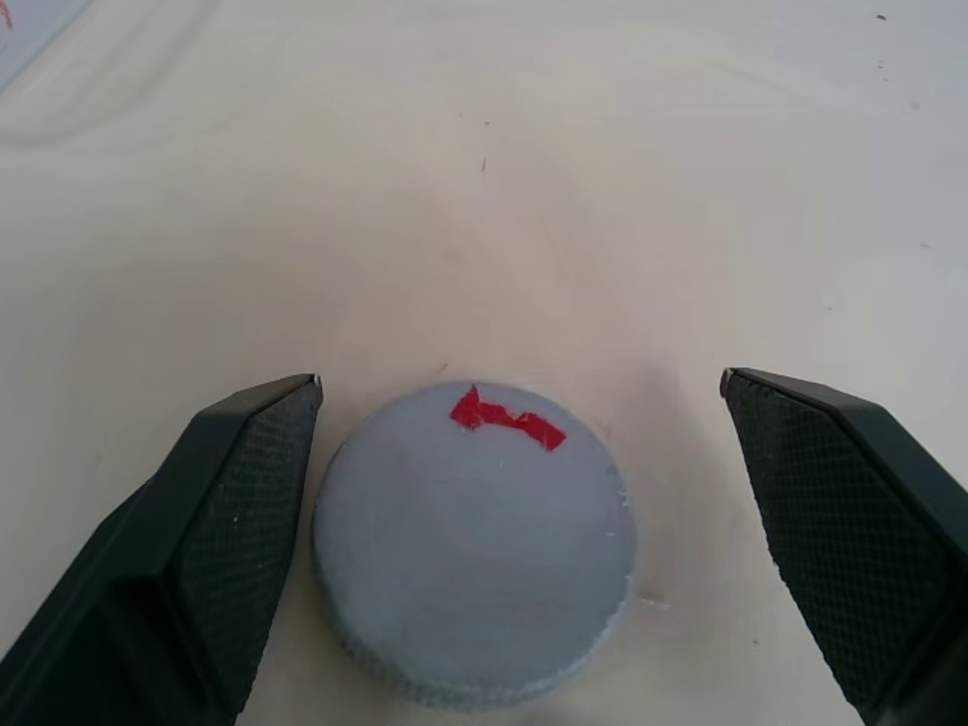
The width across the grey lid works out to 46 millimeters.
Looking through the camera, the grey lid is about 82 millimeters away.
